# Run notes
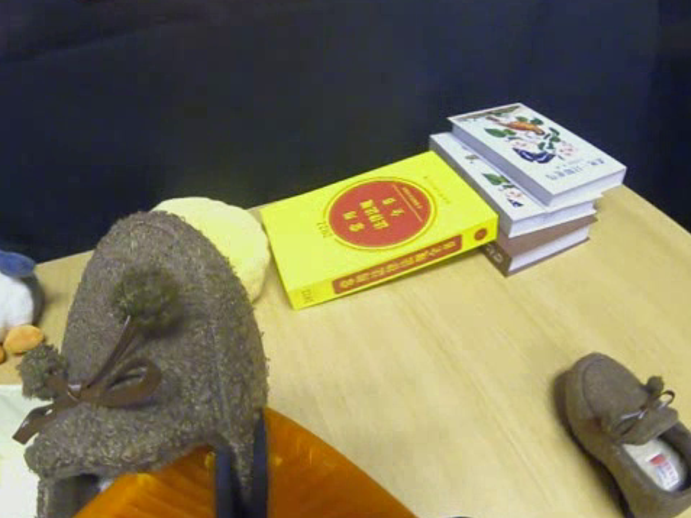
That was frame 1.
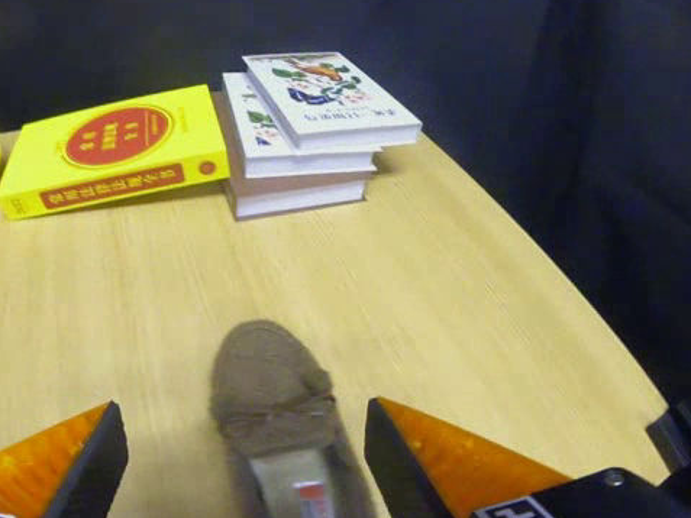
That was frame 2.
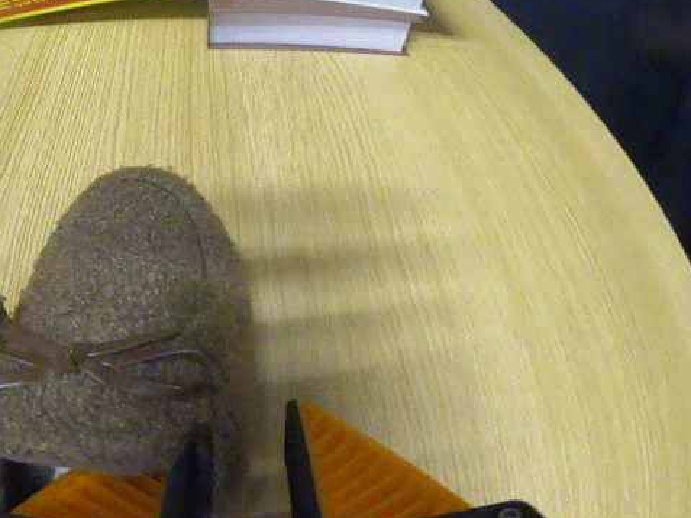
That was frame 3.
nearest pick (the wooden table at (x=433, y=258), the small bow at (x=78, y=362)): The small bow.
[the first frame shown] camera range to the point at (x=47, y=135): 0.563 m.
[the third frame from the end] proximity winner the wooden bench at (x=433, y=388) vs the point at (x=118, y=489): The point at (x=118, y=489).
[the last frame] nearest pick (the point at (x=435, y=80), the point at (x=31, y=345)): The point at (x=31, y=345).
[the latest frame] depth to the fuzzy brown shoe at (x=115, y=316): 0.125 m.
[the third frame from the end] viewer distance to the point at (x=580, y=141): 0.656 m.
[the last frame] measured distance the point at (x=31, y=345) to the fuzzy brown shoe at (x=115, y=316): 0.027 m.
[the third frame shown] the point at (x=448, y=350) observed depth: 0.200 m.
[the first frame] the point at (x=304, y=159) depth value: 0.735 m.
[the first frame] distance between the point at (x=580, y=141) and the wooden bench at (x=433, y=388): 0.486 m.
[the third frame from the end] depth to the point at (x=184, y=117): 0.625 m.
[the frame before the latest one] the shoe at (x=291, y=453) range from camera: 0.251 m.
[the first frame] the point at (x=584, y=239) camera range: 0.626 m.
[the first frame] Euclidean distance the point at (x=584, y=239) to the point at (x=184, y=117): 0.611 m.
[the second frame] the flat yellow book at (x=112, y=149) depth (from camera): 0.471 m.
